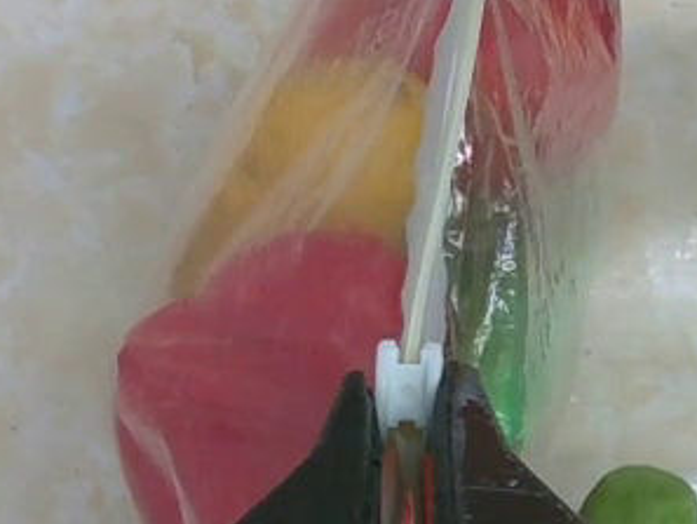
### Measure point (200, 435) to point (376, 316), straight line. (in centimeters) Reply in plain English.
distance from point (200, 435) to point (376, 316) is roughly 4.1 centimeters

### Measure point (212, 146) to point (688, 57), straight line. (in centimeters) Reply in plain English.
distance from point (212, 146) to point (688, 57) is roughly 19.8 centimeters

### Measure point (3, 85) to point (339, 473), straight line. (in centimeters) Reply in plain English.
distance from point (3, 85) to point (339, 473) is roughly 35.9 centimeters

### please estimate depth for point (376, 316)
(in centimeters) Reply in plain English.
Looking through the camera, point (376, 316) is about 17.0 centimeters away.

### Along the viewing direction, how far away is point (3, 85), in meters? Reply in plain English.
The range from the camera to point (3, 85) is 0.421 meters.

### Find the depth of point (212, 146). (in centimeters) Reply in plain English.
Seen from the camera, point (212, 146) lies at a depth of 40.8 centimeters.

